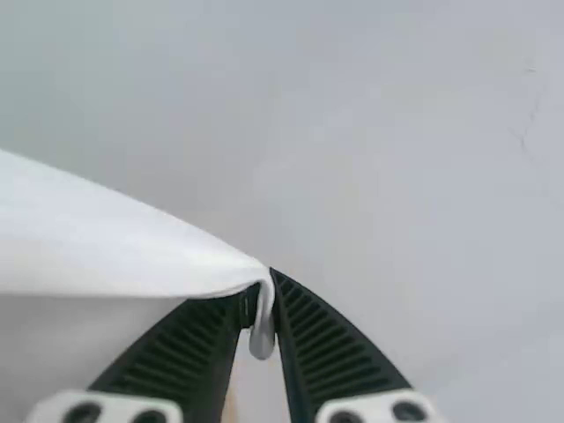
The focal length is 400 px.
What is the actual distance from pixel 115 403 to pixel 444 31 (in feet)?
1.583

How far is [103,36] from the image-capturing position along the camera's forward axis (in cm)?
45.7

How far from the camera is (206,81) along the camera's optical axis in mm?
500

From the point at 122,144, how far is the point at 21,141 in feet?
0.399

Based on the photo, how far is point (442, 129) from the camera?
1.487 ft

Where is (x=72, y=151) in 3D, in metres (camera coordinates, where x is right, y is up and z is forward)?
(-0.279, 0.077, 0.545)

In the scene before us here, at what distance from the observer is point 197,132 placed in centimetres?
54.6

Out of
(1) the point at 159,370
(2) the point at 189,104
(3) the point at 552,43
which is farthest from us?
(2) the point at 189,104

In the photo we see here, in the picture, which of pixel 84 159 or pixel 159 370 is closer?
pixel 159 370

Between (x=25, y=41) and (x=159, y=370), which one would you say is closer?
(x=159, y=370)

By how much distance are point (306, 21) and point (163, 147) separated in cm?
25.6

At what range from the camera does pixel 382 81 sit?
0.472m

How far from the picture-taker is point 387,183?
1.584ft

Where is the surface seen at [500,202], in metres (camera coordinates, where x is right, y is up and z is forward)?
(0.242, 0.006, 0.436)

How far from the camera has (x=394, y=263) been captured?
0.490 m

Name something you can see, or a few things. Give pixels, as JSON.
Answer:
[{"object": "white shirt", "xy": [107, 248]}]

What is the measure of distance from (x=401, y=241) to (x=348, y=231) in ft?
0.214

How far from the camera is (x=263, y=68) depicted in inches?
19.21
